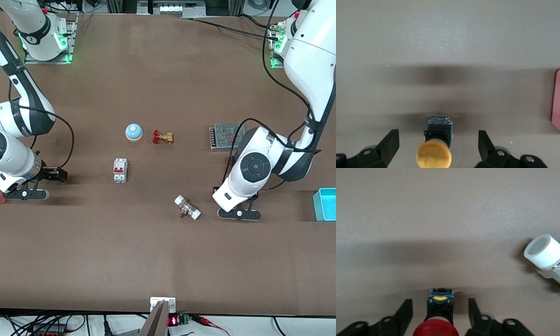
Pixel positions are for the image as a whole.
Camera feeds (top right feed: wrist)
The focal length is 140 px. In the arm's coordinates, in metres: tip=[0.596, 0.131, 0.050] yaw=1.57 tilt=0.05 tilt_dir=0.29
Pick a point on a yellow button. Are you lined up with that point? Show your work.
Yellow button: pixel (434, 156)
Where the gripper would land: (439, 133)
Offset right in the picture ≈ -0.005 m
Offset up in the picture ≈ -0.012 m
Picture right, in the arm's axes = (cos(yaw), sin(yaw)) = (cos(1.57), sin(1.57)) = (0.001, 1.000)
Picture up, in the arm's axes = (-sin(yaw), cos(yaw)) = (-1.000, 0.001)
Move = offset right · picture right + offset up · picture up = -0.005 · (0.001, 1.000) + (-0.012) · (-1.000, 0.001) = (0.012, -0.005) m
Target = tip + move = (0.596, 0.131) + (0.012, -0.005) = (0.608, 0.126) m
Distance to move = √(0.012² + (-0.005)²) = 0.013 m
Lined up (within 0.02 m)? 0.013 < 0.02, so yes
